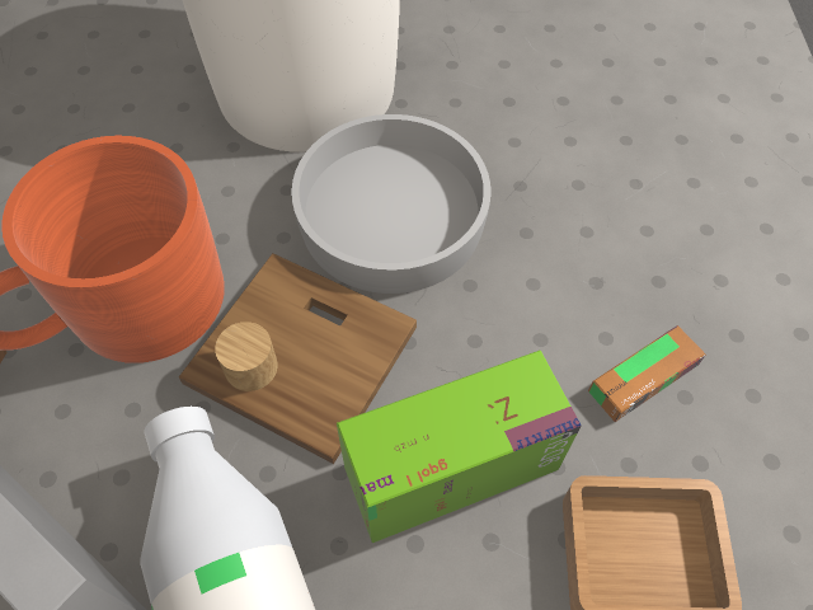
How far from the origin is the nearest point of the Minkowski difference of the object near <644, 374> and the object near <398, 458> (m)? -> ~0.03m
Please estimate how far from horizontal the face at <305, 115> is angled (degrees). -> ~87 degrees
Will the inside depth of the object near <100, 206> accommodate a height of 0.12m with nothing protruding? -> nope
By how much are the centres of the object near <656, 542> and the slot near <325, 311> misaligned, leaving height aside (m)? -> ~0.20m
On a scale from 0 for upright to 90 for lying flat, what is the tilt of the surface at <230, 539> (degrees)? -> ~71 degrees
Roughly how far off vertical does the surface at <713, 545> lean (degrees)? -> ~1 degree
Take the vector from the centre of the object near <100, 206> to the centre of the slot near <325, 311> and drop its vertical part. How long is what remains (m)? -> ~0.11m
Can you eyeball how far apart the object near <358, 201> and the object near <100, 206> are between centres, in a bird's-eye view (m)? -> ~0.15m
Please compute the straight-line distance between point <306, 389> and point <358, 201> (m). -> ~0.13m
